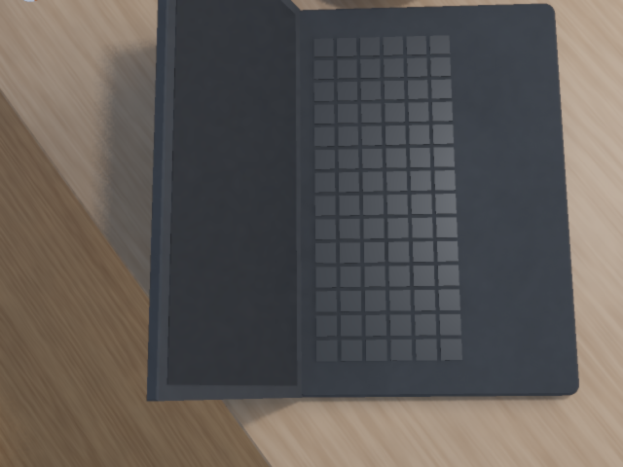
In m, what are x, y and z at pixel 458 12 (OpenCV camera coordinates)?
(0.121, -0.182, 0.694)

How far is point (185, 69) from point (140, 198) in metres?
0.192

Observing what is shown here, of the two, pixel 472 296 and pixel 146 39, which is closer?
pixel 472 296

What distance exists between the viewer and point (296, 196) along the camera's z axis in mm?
662

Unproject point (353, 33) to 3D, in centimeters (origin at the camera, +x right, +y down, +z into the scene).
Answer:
(3.5, -16.5, 69.4)

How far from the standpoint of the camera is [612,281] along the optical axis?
65.9cm

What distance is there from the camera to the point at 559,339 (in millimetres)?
641

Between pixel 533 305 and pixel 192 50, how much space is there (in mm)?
321

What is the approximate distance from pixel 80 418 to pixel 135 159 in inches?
36.81

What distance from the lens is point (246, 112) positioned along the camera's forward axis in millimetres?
595

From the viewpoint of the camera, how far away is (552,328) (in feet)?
2.110

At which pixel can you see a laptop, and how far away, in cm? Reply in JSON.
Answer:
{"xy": [358, 203], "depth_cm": 66.7}

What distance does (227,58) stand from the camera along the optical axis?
57.4 centimetres

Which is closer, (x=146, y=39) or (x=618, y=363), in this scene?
(x=618, y=363)

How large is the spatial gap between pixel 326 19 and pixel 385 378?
0.973ft

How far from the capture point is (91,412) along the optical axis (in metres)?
1.503

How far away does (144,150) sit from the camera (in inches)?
27.42
